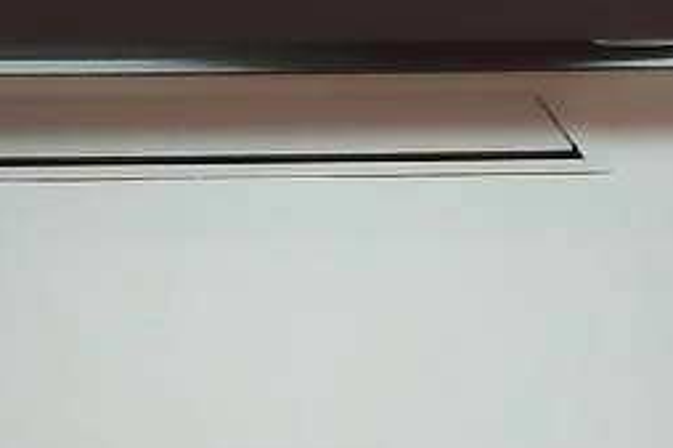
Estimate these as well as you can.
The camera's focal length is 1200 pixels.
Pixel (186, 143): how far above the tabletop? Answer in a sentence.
It's 0.0 cm up.

